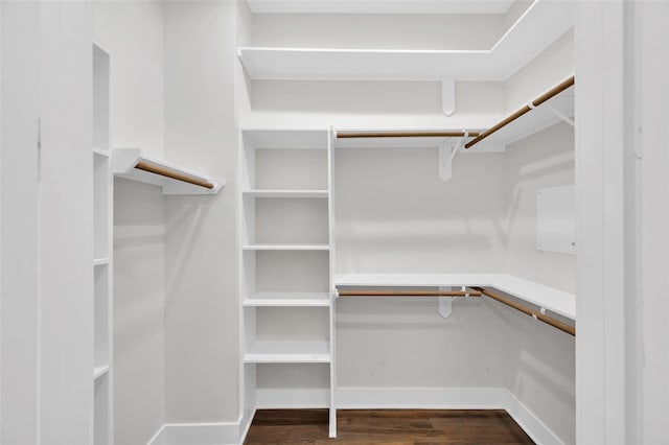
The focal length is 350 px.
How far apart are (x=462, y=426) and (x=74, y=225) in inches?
89.0

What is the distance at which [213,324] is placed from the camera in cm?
187

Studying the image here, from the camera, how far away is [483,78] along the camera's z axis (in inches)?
88.0

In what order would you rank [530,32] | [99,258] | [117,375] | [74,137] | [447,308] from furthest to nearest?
[447,308] → [530,32] → [117,375] → [99,258] → [74,137]

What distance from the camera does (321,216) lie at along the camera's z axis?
223cm

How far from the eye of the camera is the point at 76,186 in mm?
375

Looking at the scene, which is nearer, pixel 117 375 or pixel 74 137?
pixel 74 137

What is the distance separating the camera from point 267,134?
6.52 ft

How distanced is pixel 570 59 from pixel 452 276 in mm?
1278

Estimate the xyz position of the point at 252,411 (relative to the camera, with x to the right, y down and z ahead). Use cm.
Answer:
(-49, 113, 213)

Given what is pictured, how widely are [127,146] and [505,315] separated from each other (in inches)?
89.1

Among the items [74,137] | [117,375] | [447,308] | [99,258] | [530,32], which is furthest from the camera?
[447,308]

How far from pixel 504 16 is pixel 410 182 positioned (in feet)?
3.90

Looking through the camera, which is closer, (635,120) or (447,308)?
(635,120)

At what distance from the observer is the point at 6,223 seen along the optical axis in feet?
0.99

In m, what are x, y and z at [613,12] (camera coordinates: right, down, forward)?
(0.28, -0.21, 0.35)

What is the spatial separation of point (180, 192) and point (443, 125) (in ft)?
5.26

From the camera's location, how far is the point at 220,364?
1873 millimetres

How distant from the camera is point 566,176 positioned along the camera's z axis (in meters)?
1.65

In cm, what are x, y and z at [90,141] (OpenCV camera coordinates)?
(-29, -9, 42)

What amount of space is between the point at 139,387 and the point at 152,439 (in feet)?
1.07

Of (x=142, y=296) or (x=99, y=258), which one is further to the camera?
(x=142, y=296)

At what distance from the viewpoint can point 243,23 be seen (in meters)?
2.02
